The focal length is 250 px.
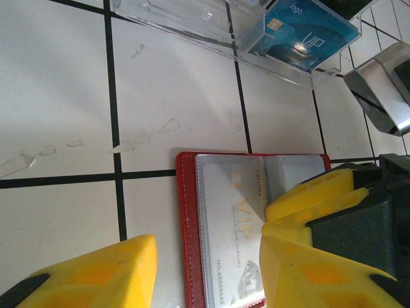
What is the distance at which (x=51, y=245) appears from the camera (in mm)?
116

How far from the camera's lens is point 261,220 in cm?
17.4

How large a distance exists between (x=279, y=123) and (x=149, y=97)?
0.117m

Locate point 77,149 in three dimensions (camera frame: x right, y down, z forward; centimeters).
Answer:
(-6.5, -0.3, 13.0)

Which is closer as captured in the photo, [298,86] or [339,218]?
[339,218]

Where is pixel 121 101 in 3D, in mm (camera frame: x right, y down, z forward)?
(-48, -32, 147)

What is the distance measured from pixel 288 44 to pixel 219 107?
88 millimetres

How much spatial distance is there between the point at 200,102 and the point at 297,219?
0.098 m

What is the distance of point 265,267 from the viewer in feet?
0.283

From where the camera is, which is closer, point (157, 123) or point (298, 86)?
point (157, 123)

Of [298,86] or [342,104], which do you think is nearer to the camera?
[298,86]

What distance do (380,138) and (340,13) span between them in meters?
0.183

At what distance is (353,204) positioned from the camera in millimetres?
121

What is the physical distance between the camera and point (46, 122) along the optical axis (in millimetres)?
124

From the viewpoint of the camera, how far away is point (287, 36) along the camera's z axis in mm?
205

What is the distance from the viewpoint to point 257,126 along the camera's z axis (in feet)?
0.668

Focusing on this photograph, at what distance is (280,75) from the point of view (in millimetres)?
231
